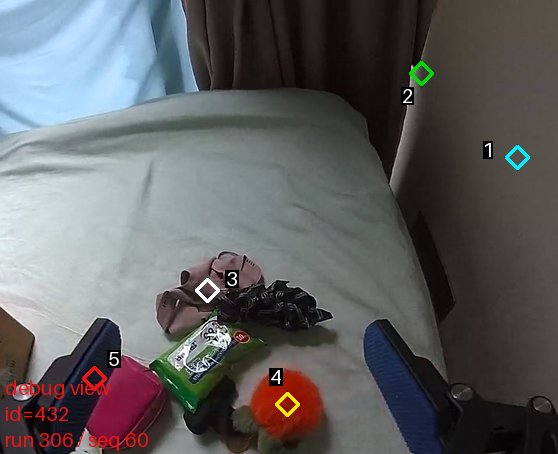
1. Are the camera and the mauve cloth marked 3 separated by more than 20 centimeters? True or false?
true
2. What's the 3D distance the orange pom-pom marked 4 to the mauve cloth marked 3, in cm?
It's about 16.1 centimeters.
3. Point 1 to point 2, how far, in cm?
Around 38.5 centimeters.
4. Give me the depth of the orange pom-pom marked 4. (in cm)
Looks like 25.8 centimeters.
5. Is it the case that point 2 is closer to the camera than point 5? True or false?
false
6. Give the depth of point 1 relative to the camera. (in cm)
Maybe 35.7 centimeters.
